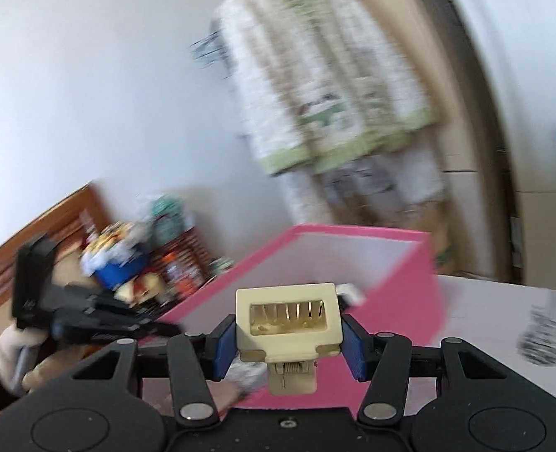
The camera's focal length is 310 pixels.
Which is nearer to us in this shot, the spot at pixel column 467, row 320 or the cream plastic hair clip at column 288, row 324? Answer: The cream plastic hair clip at column 288, row 324.
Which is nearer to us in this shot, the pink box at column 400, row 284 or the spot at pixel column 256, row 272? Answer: The pink box at column 400, row 284.
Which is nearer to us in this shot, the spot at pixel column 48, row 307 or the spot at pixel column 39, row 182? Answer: The spot at pixel column 48, row 307.
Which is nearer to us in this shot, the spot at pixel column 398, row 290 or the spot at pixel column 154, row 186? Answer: The spot at pixel column 398, row 290.
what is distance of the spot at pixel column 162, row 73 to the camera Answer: About 1173 millimeters.
